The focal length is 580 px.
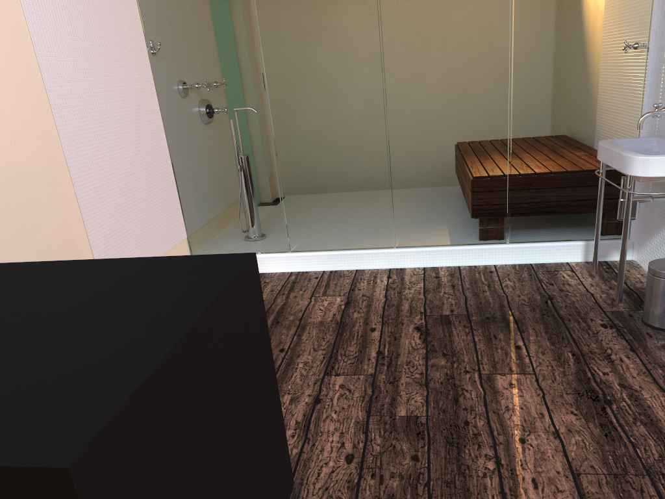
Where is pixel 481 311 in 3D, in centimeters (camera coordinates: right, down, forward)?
(75, 20, 290)

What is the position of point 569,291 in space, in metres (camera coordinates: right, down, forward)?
(1.26, 0.10, 3.04)

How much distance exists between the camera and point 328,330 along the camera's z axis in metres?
2.85

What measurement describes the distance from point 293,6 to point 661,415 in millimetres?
2676

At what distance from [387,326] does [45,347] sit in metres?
1.96

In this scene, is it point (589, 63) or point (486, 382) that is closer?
point (486, 382)

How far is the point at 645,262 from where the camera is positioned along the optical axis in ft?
10.6

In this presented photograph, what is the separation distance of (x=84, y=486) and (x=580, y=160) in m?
3.19

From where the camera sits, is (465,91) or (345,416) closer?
(345,416)

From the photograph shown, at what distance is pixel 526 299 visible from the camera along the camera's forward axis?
300 centimetres

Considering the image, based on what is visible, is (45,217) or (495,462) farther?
(45,217)

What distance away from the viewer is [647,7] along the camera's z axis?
295 centimetres

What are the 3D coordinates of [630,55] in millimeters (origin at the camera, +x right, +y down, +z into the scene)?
(1575, -1144, 3037)

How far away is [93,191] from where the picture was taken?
273 centimetres

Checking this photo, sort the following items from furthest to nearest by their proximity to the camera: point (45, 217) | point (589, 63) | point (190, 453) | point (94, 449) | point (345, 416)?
point (589, 63)
point (45, 217)
point (345, 416)
point (190, 453)
point (94, 449)

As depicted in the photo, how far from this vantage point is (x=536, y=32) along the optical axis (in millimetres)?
3065

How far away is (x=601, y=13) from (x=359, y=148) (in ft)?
4.73

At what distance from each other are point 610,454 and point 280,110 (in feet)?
8.19

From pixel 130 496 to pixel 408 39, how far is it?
2.91m

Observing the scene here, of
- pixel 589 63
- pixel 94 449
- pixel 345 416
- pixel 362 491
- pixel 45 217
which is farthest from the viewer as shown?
pixel 589 63

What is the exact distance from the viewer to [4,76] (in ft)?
7.22

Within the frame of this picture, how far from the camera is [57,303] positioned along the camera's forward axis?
1257 mm

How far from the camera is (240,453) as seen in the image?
133 cm
